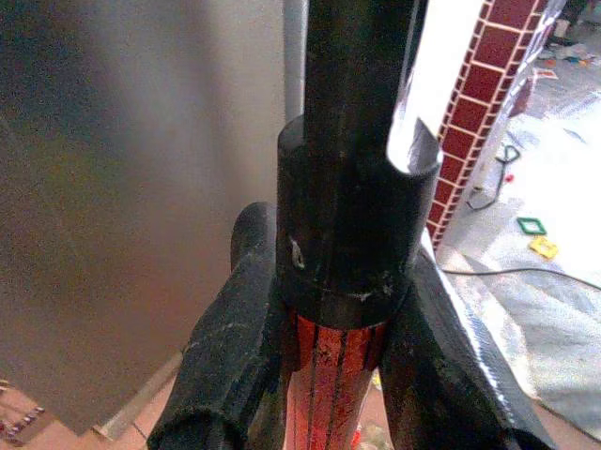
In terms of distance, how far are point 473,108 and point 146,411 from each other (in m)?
0.81

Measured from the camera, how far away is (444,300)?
6.5cm

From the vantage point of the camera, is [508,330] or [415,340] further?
[508,330]

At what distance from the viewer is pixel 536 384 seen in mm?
825

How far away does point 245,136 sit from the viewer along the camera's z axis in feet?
2.13

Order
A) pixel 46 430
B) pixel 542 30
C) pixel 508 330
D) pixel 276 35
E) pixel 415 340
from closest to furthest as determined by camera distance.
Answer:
pixel 415 340
pixel 542 30
pixel 276 35
pixel 46 430
pixel 508 330

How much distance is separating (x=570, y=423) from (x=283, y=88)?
88.0cm

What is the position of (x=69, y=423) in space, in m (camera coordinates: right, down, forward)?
(-0.391, 0.337, 0.625)

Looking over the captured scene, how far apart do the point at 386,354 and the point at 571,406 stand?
974 millimetres

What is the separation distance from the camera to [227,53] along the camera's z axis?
0.54 m

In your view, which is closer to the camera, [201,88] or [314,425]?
[314,425]

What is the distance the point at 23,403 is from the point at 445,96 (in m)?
0.94

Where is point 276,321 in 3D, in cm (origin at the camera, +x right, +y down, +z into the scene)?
(-0.5, 1.7, 6.3)

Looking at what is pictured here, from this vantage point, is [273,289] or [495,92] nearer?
[273,289]

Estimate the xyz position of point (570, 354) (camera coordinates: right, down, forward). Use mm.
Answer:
(619, 311, 878)

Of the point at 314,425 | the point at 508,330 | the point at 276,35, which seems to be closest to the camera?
the point at 314,425

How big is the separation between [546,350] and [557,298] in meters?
0.17

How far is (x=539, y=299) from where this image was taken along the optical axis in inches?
38.75

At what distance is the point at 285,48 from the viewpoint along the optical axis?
0.62 metres

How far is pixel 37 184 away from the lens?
0.40 m

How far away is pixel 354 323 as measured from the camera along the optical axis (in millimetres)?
67

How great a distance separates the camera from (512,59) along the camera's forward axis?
1.556 ft
